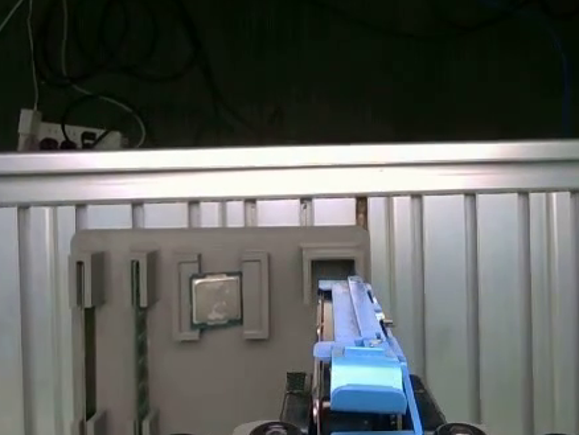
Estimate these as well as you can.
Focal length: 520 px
- the disk at pixel (353, 325) observed depth: 17.3 cm.
- camera range to the slatted table at pixel (567, 306): 37.4 cm.
- the spot at (291, 295) or the spot at (553, 56) farther away: The spot at (553, 56).
- distance from camera to the grey holder at pixel (251, 398): 37.5 cm.
- the spot at (427, 216) range from camera: 37.5 cm.
- camera depth of the spot at (54, 16): 121.9 cm.
- 3D distance between the grey holder at pixel (251, 398) and the slatted table at pixel (567, 306): 24.0 cm.
